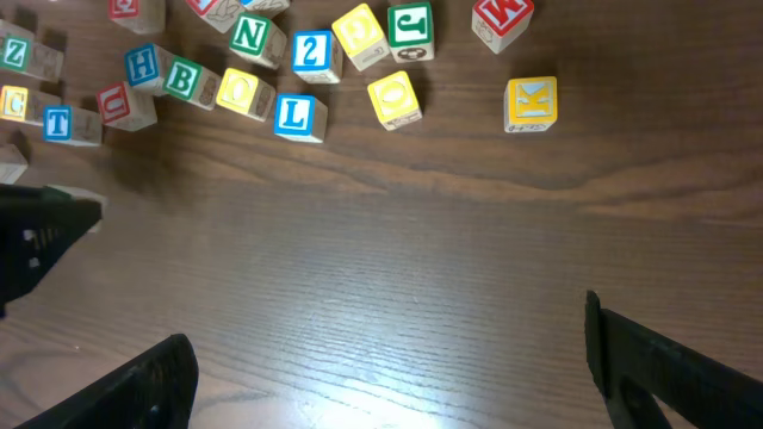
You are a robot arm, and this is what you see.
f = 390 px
From the camera's view, would pushing the yellow cube at pixel (x=531, y=103) on its left side make it slide toward the yellow block at pixel (x=240, y=84)? Answer: No.
Which edge of the image, right or left, is the gripper closer to than the yellow cube at pixel (x=531, y=103) is? Answer: Left.
